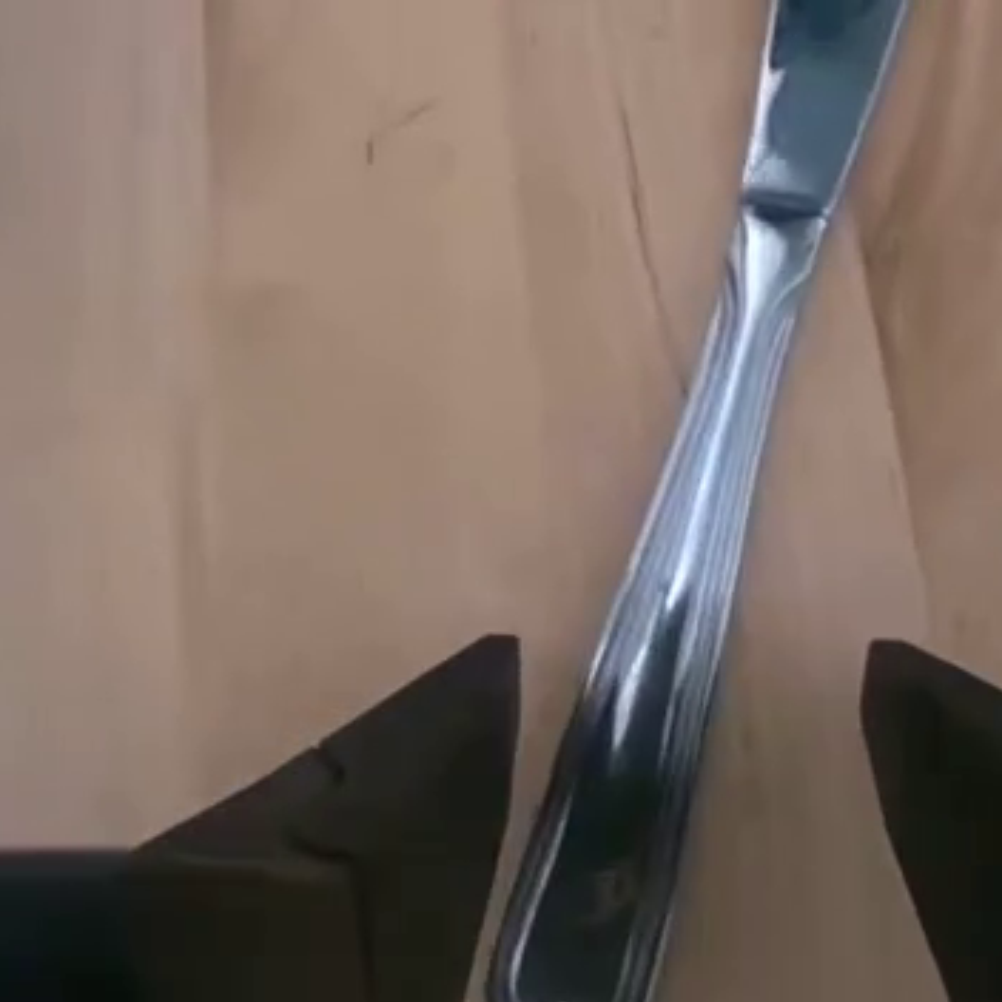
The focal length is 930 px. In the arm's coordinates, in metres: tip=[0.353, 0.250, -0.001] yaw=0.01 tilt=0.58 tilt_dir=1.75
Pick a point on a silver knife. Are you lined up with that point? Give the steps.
Silver knife: at (701, 482)
Going straight down, the gripper lands at: (712, 679)
Offset right in the picture ≈ -0.001 m
Offset up in the picture ≈ 0.025 m
Picture right, in the arm's axes = (cos(yaw), sin(yaw)) = (cos(0.01), sin(0.01)) = (1.000, 0.010)
Picture up, in the arm's axes = (-sin(yaw), cos(yaw)) = (-0.010, 1.000)
Move = offset right × picture right + offset up × picture up = -0.001 × (1.000, 0.010) + 0.025 × (-0.010, 1.000) = (-0.001, 0.025) m
Goal = tip + move = (0.353, 0.250) + (-0.001, 0.025) = (0.352, 0.275) m
Length of the move = √((-0.001)² + 0.025²) = 0.025 m
Lined up (within 0.02 m)? 0.025 ≥ 0.02, so no
